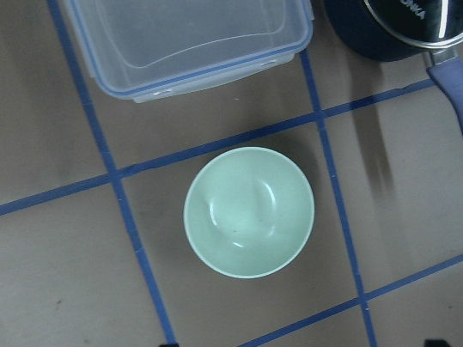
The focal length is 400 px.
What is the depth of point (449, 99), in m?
0.42
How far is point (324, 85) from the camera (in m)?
0.47
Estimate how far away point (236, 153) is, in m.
0.40
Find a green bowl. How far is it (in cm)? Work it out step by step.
Location: (249, 201)
Edges: (249, 147), (249, 277)
Apparent size = 277 - 147 = 130 px
Physical size ≈ 13.6 cm
Depth = focal length × physical size / apparent size = 400 × 13.6 / 130 = 41.8 cm
